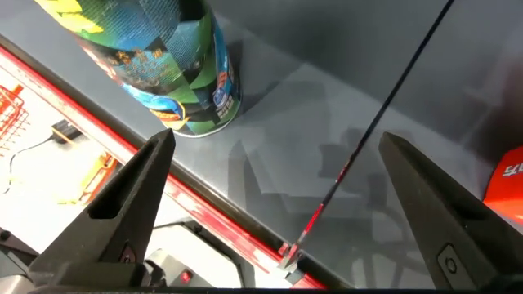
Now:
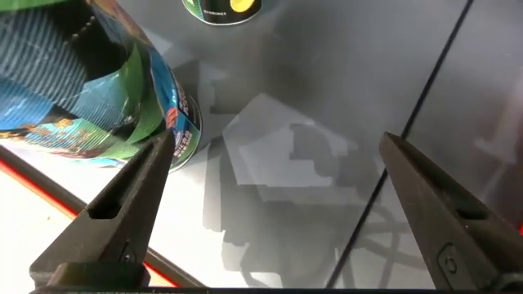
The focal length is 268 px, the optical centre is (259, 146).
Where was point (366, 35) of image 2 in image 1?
out of view
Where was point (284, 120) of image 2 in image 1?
[293, 67]
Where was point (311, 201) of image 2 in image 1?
[311, 133]
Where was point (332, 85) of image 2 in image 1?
[337, 40]
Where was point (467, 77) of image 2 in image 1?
[462, 33]
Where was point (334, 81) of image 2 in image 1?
[339, 36]
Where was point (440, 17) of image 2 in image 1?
out of view
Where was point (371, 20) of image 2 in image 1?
out of view
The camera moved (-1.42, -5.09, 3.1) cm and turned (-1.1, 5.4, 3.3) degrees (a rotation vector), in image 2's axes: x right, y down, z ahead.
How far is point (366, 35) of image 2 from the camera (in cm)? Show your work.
Same point in image 1: out of view, so can't triangulate
Estimated depth ~ 19.9 cm
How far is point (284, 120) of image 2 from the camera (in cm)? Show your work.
Same point in image 1: (293, 67)
Lens distortion: small
Without the rotation = (293, 67) rotated by (1.1, -5.4, -3.3) degrees = (263, 61)
Shift in y = 61 - 120 = -59 px
Pixels from centre = 61 - 146 = -85 px
Depth = (focal length * move down - pixels from centre * move ahead) / shift = (268 * (-5.09) - (-85) * 3.1) / (-59) = (-1364.12 - (-263.5)) / (-59) = -1100.62 / (-59) = 18.7 cm
